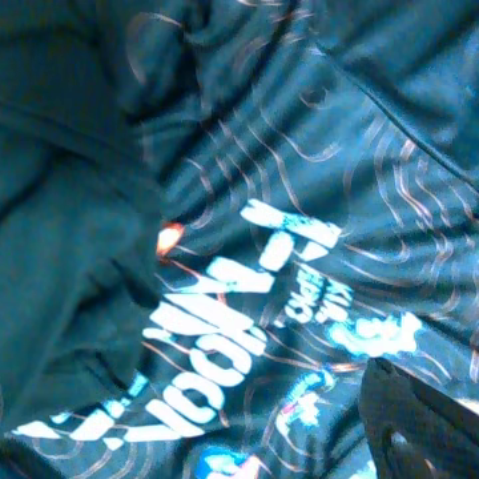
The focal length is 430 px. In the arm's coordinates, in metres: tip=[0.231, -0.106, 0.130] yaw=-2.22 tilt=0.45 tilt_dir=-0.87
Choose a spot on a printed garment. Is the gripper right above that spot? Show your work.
Printed garment: at (342, 120)
Going straight down, the gripper lands at: (151, 305)
Gap right in the image ≈ 0.098 m
Gap up in the image ≈ 0.099 m
Image right, in the arm's axes = (cos(yaw), sin(yaw)) = (cos(-2.22), sin(-2.22)) = (-0.605, -0.797)
Image up, in the arm's axes = (-sin(yaw), cos(yaw)) = (0.797, -0.605)
Move = gap right × image right + gap up × image up = 0.098 × (-0.605, -0.797) + 0.099 × (0.797, -0.605) = (0.020, -0.138) m
New position = tip + move = (0.231, -0.106) + (0.020, -0.138) = (0.251, -0.244) m
Distance to move = √(0.020² + (-0.138)²) = 0.139 m
Lined up (within 0.02 m)? 0.139 ≥ 0.02, so no
